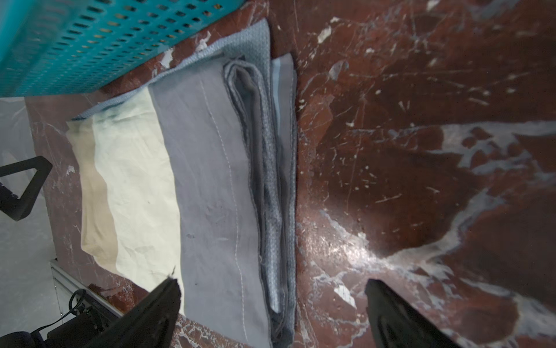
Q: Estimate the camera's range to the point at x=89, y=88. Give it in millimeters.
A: I'd estimate 266 mm.
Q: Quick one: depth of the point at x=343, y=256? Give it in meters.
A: Depth: 0.135 m.
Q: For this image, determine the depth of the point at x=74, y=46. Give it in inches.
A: 6.1 in.
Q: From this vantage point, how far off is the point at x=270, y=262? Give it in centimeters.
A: It's roughly 14.1 cm from the lens.
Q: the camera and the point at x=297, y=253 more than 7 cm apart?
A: yes
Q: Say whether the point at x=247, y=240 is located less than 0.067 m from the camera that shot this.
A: no
